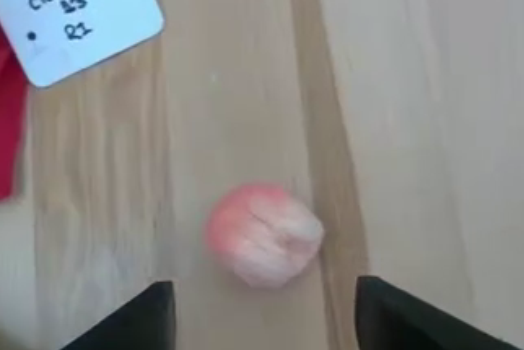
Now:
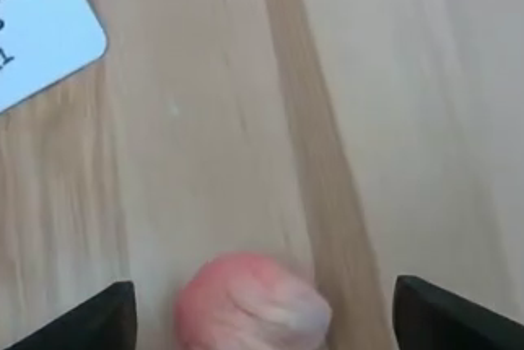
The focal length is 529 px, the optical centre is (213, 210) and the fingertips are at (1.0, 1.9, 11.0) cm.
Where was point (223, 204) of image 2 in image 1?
[247, 151]
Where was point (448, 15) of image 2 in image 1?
[432, 20]
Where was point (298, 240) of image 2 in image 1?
[303, 181]
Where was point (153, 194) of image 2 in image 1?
[194, 140]
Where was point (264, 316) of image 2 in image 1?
[274, 227]
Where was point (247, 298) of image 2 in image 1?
[263, 215]
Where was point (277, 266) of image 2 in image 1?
[285, 196]
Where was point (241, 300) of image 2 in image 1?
[258, 216]
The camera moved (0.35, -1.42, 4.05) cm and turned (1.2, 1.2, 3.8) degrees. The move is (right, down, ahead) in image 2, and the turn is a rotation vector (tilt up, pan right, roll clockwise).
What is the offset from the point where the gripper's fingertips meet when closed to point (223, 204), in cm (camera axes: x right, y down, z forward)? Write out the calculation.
Match in image 1: (247, 151)
Lens distortion: small
Corrected for the turn = (247, 151) rotated by (-1.2, -1.2, -3.8) degrees = (232, 160)
Shift in y = 160 - 204 = -44 px
Pixels from centre = 160 - 210 = -50 px
Depth = (focal length * move down - pixels from centre * move ahead) / shift = (529 * (-1.42) - (-50) * 4.05) / (-44) = (-751.18 - (-202.5)) / (-44) = -548.68 / (-44) = 12.5 cm
Right of the camera = (x - centre x) * depth / focal length = (223 - 213) * 12.5 / 529 = 0.2 cm
Down from the camera = (y - centre y) * depth / focal length = (204 - 210) * 12.5 / 529 = -0.1 cm
Offset = (right, down, depth) - fingertips = (0.2, -0.1, 12.5) - (1.0, 1.9, 11.0) = (-0.8, -2.0, 1.5) cm
Would the fingertips close on that exact spot? no
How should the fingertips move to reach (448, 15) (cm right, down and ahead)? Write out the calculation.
Match in image 1: (432, 20)
Lens distortion: small
Corrected for the turn = (432, 20) rotated by (-1.2, -1.2, -3.8) degrees = (405, 20)
Shift in x = 405 - 448 = -43 px
Pixels from centre = 405 - 213 = 192 px
Depth = (focal length * move right - pixels from centre * move ahead) / shift = (529 * 0.35 - 192 * 4.05) / (-43) = (185.15 - 777.6) / (-43) = -592.45 / (-43) = 13.8 cm
Right of the camera = (x - centre x) * depth / focal length = (448 - 213) * 13.8 / 529 = 6.1 cm
Down from the camera = (y - centre y) * depth / focal length = (15 - 210) * 13.8 / 529 = -5.1 cm
Offset = (right, down, depth) - fingertips = (6.1, -5.1, 13.8) - (1.0, 1.9, 11.0) = (5.1, -7.0, 2.8) cm
Would the fingertips close on that exact spot? no
